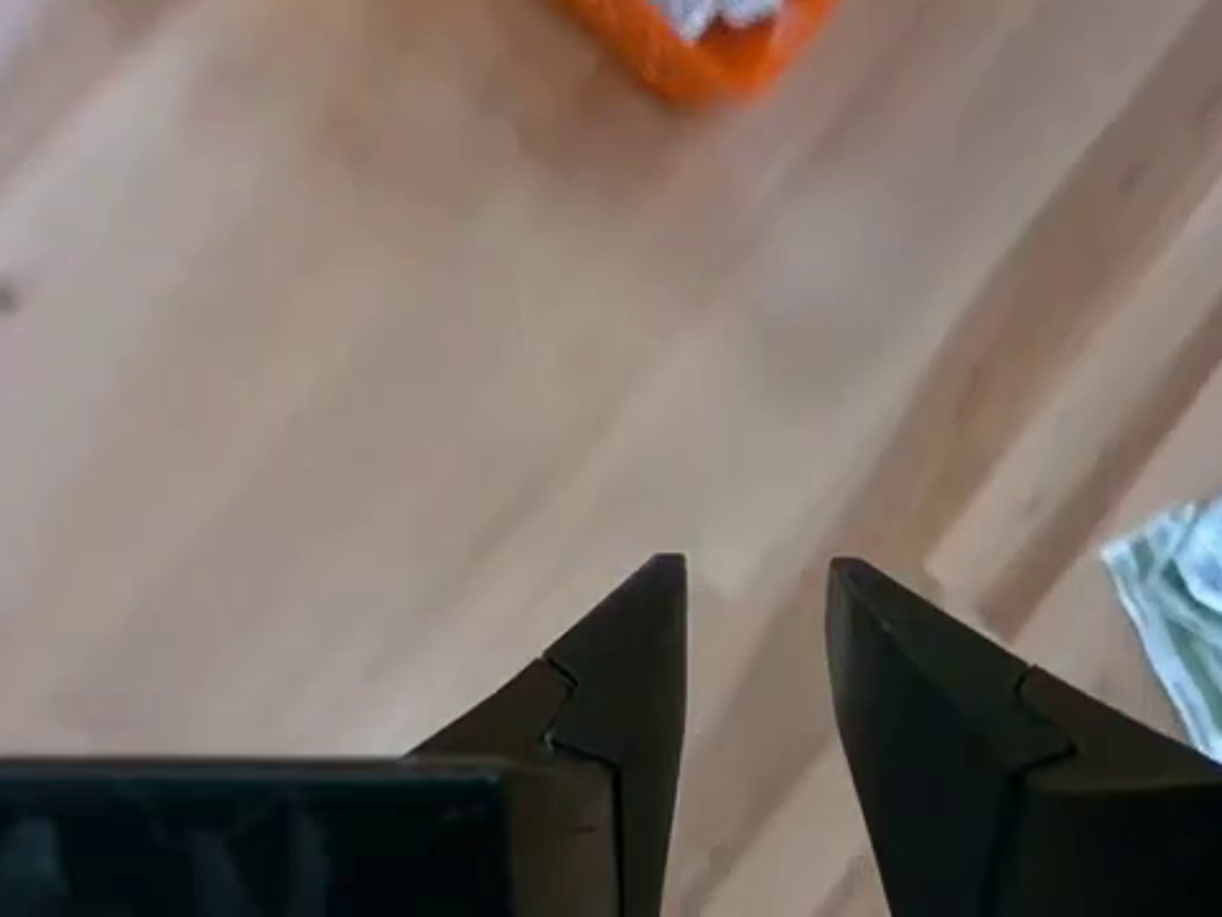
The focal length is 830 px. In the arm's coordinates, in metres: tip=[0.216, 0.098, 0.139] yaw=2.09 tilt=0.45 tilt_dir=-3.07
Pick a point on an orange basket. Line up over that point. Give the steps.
Orange basket: at (721, 67)
Going straight down, the gripper lands at: (625, 555)
Gap right in the picture: about 0.013 m
Gap up in the picture: about 0.116 m
Picture right, in the arm's axes = (cos(yaw), sin(yaw)) = (cos(2.09), sin(2.09)) = (-0.496, 0.868)
Picture up, in the arm's axes = (-sin(yaw), cos(yaw)) = (-0.868, -0.496)
Move = gap right * picture right + gap up * picture up = 0.013 * (-0.496, 0.868) + 0.116 * (-0.868, -0.496) = (-0.107, -0.046) m
New position = tip + move = (0.216, 0.098) + (-0.107, -0.046) = (0.109, 0.052) m
Distance to move = sqrt((-0.107)^2 + (-0.046)^2) = 0.116 m
Already lined up (within 0.02 m)? 0.116 >= 0.02, so no
